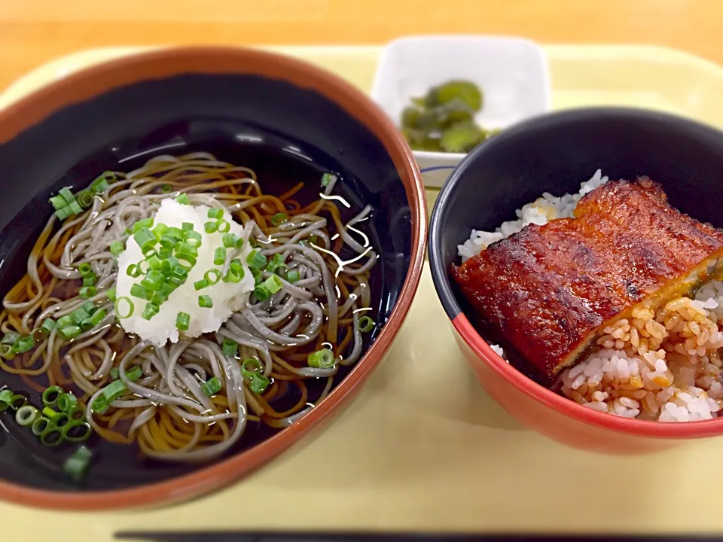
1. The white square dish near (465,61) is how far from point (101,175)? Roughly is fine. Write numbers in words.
Nineteen centimetres.
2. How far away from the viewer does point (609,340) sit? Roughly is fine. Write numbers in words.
Twenty-five centimetres.
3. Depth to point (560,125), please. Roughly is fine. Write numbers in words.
Twenty-seven centimetres.
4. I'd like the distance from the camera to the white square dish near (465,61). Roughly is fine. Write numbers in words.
Thirty-eight centimetres.
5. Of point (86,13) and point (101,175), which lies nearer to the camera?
Point (101,175).
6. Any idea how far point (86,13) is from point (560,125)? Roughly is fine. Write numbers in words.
Twenty-nine centimetres.
